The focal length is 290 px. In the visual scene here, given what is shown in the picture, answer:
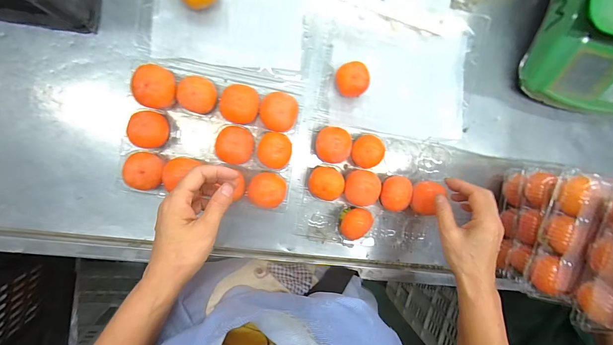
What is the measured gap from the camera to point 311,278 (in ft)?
1.168

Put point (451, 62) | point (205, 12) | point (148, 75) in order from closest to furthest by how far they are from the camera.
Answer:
point (148, 75) < point (205, 12) < point (451, 62)

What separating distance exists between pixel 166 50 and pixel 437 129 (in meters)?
0.397

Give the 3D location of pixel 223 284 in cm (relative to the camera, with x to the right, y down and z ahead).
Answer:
(-9.4, 12.6, 33.0)

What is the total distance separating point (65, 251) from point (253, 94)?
1.031 feet

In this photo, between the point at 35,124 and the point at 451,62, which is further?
the point at 451,62

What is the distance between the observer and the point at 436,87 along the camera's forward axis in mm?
441

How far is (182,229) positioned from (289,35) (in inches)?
11.15

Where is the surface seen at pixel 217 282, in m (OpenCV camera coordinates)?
(-0.100, 0.124, 0.332)

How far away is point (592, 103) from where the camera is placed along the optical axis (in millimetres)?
461

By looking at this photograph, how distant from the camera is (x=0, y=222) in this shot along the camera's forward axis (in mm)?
374

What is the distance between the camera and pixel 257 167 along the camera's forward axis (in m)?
0.408

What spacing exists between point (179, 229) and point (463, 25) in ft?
1.578

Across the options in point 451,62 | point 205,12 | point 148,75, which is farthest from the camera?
point 451,62

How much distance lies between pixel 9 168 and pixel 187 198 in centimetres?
28.3

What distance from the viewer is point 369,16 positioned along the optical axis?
0.428 metres

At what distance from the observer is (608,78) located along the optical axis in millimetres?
445

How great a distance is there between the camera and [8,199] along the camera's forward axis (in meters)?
0.375

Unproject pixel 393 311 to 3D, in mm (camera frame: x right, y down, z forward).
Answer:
(341, 546, 1152)

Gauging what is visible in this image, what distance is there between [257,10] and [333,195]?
270 mm

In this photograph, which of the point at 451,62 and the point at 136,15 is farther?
the point at 451,62

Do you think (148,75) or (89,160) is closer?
(148,75)

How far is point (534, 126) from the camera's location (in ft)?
1.629
